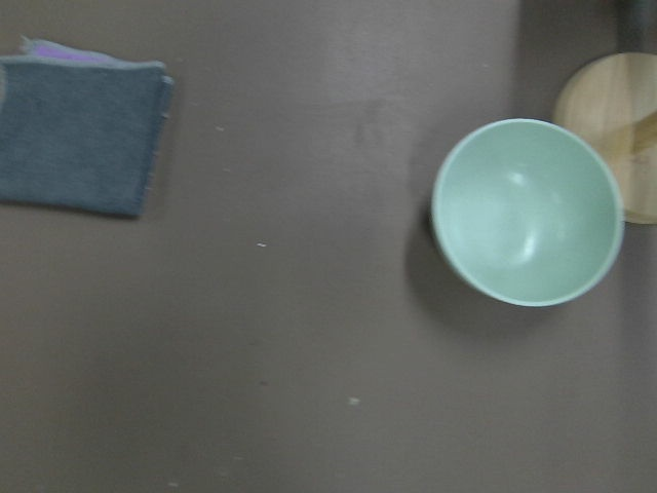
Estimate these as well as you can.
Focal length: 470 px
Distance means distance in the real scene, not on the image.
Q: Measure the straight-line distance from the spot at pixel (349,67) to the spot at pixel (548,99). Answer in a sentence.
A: The actual distance between the spot at pixel (349,67) and the spot at pixel (548,99) is close to 17.3 cm.
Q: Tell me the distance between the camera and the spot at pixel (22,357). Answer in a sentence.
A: Looking through the camera, the spot at pixel (22,357) is about 34.3 cm away.
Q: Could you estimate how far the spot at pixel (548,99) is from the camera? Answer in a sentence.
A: Measured from the camera, the spot at pixel (548,99) is 40.7 cm away.
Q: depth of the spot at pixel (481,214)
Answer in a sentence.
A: In this image, the depth of the spot at pixel (481,214) is roughly 37.7 cm.
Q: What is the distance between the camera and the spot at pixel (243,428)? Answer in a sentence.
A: In this image, the depth of the spot at pixel (243,428) is roughly 34.5 cm.
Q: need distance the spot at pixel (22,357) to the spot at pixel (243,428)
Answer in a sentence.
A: The segment joining the spot at pixel (22,357) and the spot at pixel (243,428) has a length of 16.9 cm.
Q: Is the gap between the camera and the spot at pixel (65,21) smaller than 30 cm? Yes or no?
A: No.
